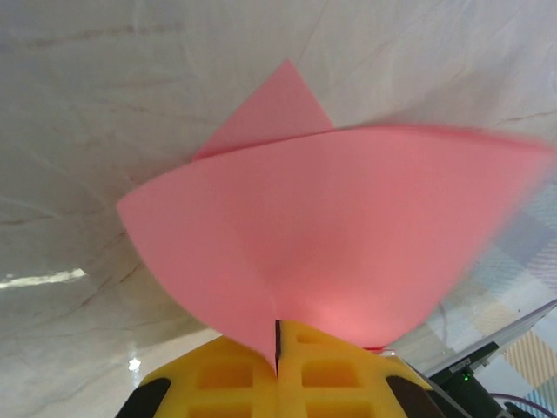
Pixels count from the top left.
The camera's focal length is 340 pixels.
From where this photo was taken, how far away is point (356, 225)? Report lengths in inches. about 4 in
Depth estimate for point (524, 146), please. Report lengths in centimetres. about 11 cm
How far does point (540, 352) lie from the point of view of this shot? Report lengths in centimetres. about 62 cm
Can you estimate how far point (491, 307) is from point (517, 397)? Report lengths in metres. about 0.53 m
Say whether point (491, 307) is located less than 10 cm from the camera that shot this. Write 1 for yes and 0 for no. 0
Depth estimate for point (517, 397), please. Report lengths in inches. about 26 in
